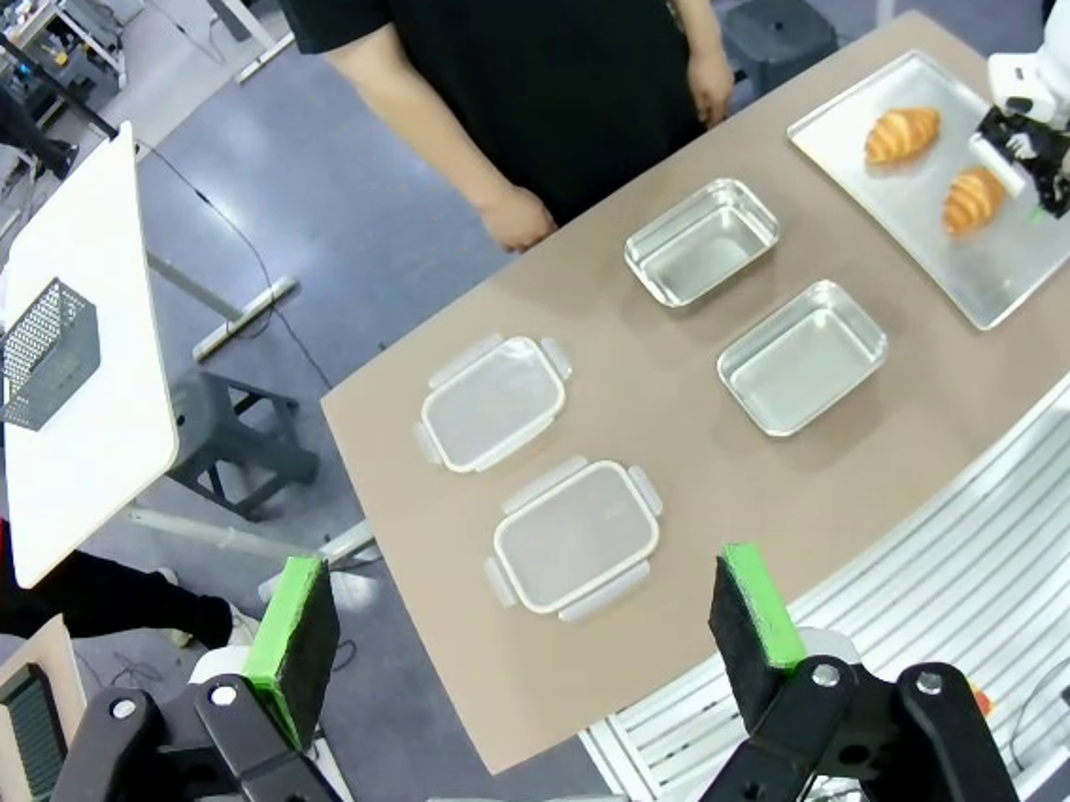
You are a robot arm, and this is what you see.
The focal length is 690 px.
**which is narrower irl: the lid @ (584, 527) or the bread @ (901, 133)?**
bread

**Is the bread @ (901, 133) down or up from the lid @ (584, 527), going by the image?**
up

**State whether the bread @ (901, 133) lies to the right or left of the lid @ (584, 527) as seen in the image.**
right

**In the wrist camera image, does the lid @ (584, 527) need to be moved right or left to be at the tray @ (818, 348)?**
right

**To drag the tray @ (818, 348) across to the bread @ (901, 133), does it go up or down in the image?**
up

